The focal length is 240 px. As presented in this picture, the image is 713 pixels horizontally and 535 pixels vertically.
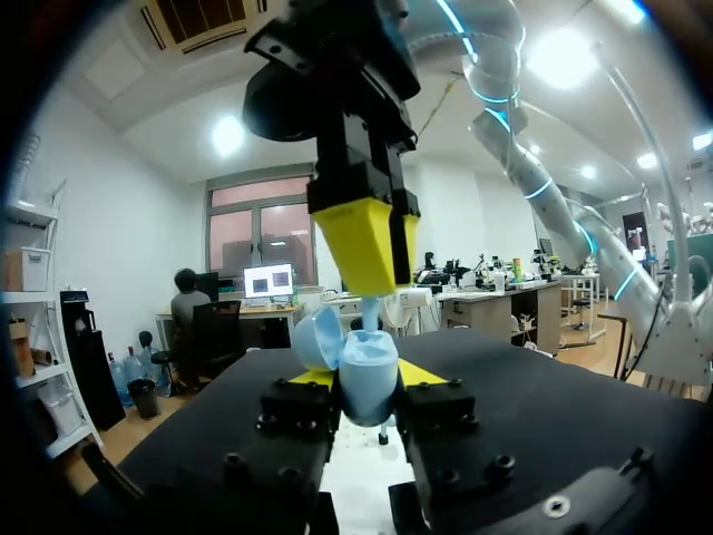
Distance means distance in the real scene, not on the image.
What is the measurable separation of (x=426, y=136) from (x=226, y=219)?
283.1cm

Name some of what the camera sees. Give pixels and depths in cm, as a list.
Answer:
- small pale earbud (374, 315): 10.6 cm
- case (365, 366): 8.7 cm

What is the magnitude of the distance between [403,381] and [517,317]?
1.961 m

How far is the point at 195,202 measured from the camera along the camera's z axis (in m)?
2.660

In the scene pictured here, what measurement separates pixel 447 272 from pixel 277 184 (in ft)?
8.043

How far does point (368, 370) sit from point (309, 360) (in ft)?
0.085

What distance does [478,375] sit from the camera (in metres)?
0.349

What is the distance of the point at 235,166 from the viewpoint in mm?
2461

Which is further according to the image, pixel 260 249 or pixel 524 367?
pixel 260 249

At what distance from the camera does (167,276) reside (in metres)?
2.073

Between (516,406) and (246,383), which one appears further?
(246,383)

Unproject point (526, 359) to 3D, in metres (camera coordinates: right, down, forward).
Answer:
(0.310, 0.169, 0.357)

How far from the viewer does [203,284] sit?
2.061 meters

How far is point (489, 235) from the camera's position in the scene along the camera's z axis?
9.750 feet

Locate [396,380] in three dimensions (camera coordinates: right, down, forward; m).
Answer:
(0.013, 0.047, 0.093)

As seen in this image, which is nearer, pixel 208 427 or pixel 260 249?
pixel 208 427

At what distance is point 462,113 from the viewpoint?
6.054ft

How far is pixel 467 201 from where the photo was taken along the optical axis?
2.871 meters
